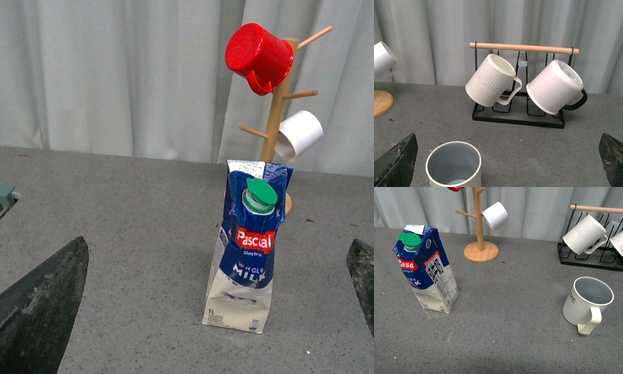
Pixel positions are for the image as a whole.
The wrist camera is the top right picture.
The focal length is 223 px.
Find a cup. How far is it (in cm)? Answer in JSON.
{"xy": [453, 178], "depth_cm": 40.0}
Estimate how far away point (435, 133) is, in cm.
51.3
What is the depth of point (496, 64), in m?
0.486
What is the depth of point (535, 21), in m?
0.616
